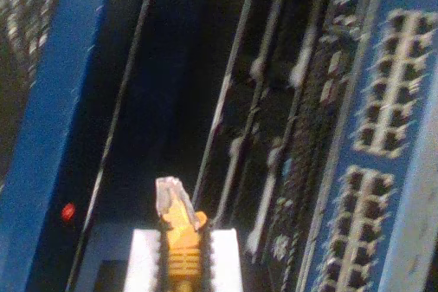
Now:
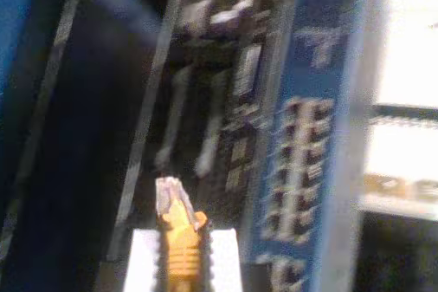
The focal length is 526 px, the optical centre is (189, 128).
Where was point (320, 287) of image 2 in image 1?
[409, 203]
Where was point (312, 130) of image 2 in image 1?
[415, 43]
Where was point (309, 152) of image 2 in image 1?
[410, 66]
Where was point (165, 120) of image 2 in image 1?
[260, 30]
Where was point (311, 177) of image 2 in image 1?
[409, 92]
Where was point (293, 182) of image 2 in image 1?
[389, 97]
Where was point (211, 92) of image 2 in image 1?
[309, 2]
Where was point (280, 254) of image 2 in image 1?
[369, 168]
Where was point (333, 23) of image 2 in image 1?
out of view
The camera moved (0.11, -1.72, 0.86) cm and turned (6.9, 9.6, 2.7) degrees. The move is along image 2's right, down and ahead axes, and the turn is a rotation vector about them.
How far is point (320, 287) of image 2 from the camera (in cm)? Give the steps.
In image 1: (409, 203)
Lens distortion: small
Without the rotation = (409, 203) rotated by (-6.9, -9.6, -2.7) degrees = (320, 255)
Shift in y = 255 - 287 = -32 px
Pixels from centre = 255 - 128 = 127 px
Depth = (focal length · move down - pixels from centre · move ahead) / shift = (526 · (-1.72) - 127 · 0.86) / (-32) = (-904.72 - 109.22) / (-32) = -1013.94 / (-32) = 31.7 cm
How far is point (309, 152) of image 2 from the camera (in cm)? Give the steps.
In image 1: (410, 66)
Lens distortion: small
Without the rotation = (410, 66) rotated by (-6.9, -9.6, -2.7) degrees = (310, 124)
Shift in y = 124 - 152 = -28 px
Pixels from centre = 124 - 128 = -4 px
Depth = (focal length · move down - pixels from centre · move ahead) / shift = (526 · (-1.72) - (-4) · 0.86) / (-28) = (-904.72 - (-3.44)) / (-28) = -901.28 / (-28) = 32.2 cm
